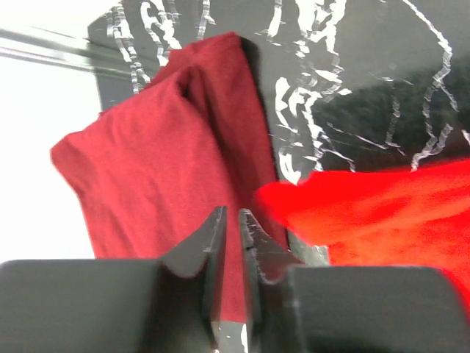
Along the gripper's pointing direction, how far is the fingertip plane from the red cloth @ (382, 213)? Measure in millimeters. 11 mm
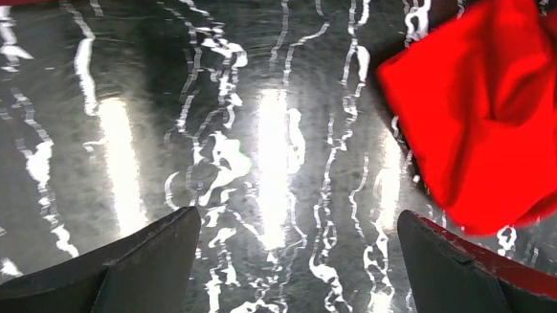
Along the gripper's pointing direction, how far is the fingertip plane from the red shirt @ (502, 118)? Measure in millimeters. 134 mm
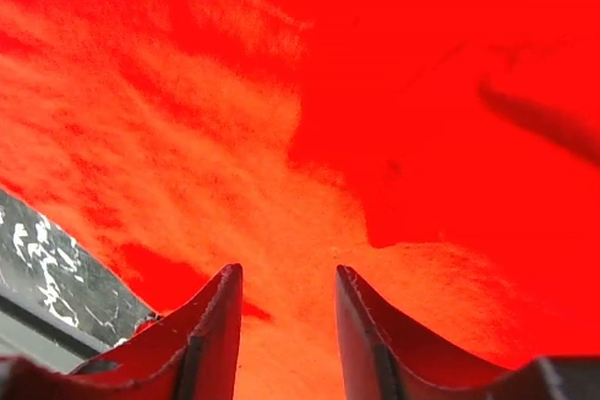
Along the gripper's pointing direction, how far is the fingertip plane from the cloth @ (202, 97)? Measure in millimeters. 63 mm
